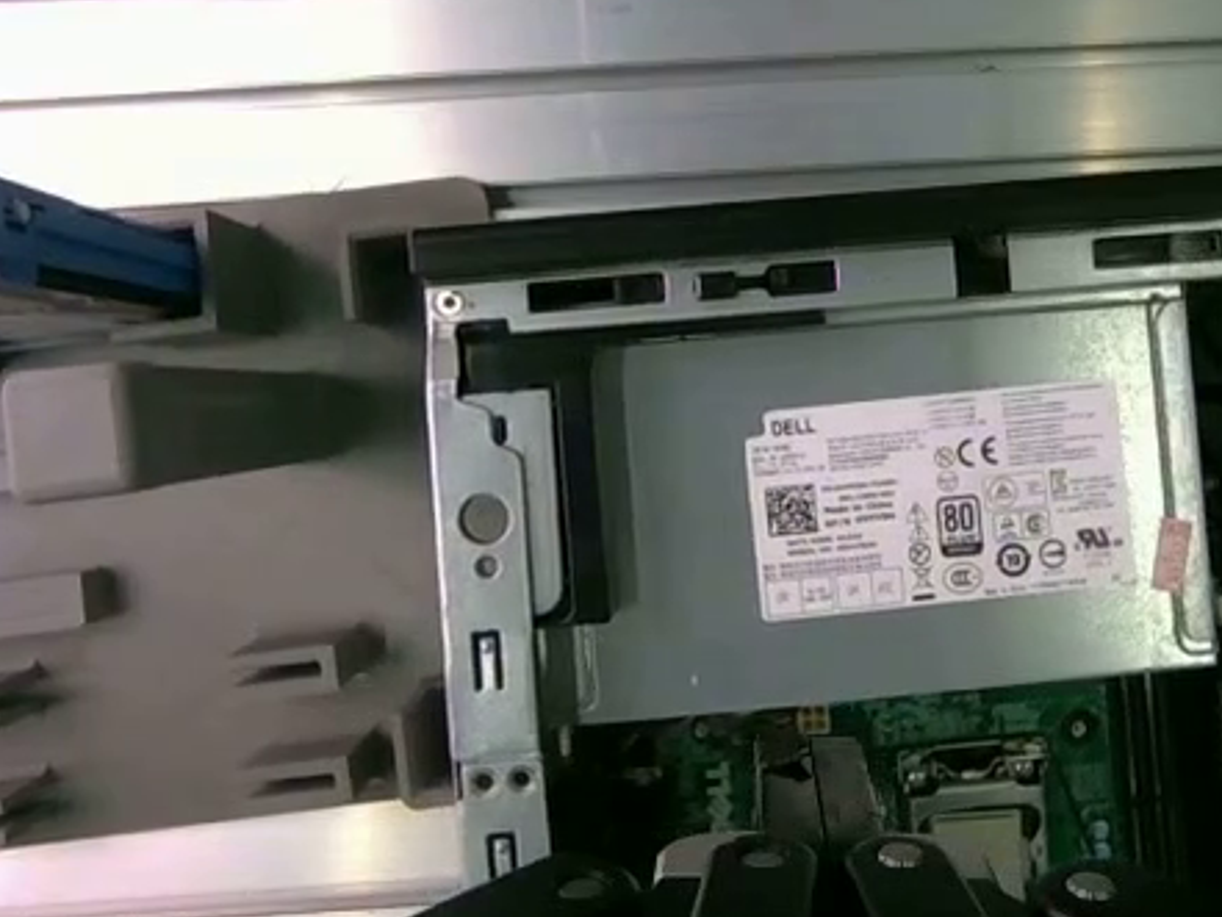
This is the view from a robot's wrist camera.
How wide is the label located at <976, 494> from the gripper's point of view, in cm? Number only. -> 4.2
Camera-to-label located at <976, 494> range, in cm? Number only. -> 22.4
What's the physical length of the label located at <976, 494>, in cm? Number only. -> 7.6
